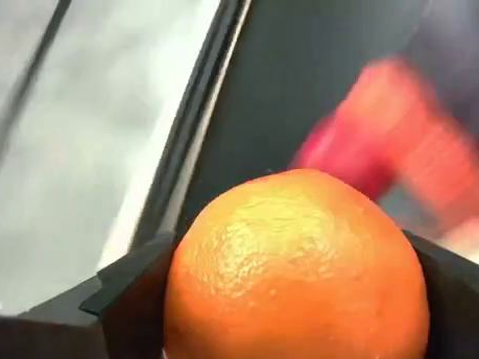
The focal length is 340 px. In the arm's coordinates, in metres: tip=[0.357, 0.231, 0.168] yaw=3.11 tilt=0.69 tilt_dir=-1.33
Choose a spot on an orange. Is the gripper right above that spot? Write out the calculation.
Orange: at (296, 273)
Where the gripper would land: (286, 249)
Error right in the picture ≈ 0.007 m
Error up in the picture ≈ -0.010 m
Picture right, in the arm's axes = (cos(yaw), sin(yaw)) = (cos(3.11), sin(3.11)) = (-1.000, 0.032)
Picture up, in the arm's axes = (-sin(yaw), cos(yaw)) = (-0.032, -1.000)
Move = error right × picture right + error up × picture up = 0.007 × (-1.000, 0.032) + (-0.010) × (-0.032, -1.000) = (-0.007, 0.010) m
New position = tip + move = (0.357, 0.231) + (-0.007, 0.010) = (0.350, 0.241) m
Distance to move = √((-0.007)² + 0.010²) = 0.012 m
Lined up (within 0.02 m)? 0.012 < 0.02, so yes
